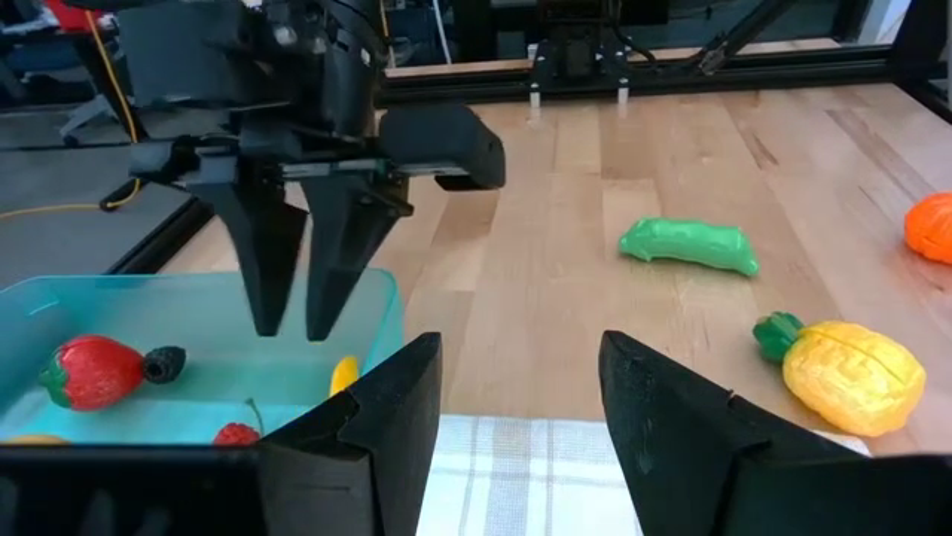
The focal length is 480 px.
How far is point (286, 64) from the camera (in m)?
0.183
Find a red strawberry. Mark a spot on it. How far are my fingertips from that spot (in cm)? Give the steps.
Where the fingertips would meet: pixel (525, 357), depth ≈ 11.0 cm
Red strawberry: pixel (91, 377), depth ≈ 27.9 cm
Forward = object depth − fingertip depth = 27.9 − 11.0 = 16.9 cm
Right of the fingertips ≈ -23.8 cm
Down from the fingertips ≈ 4.2 cm
Straight-line distance = √(forward² + right² + down²) = √(16.9² + (-23.8)² + 4.2²) = 29.5 cm
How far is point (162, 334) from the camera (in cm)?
32.1
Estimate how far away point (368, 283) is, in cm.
27.0
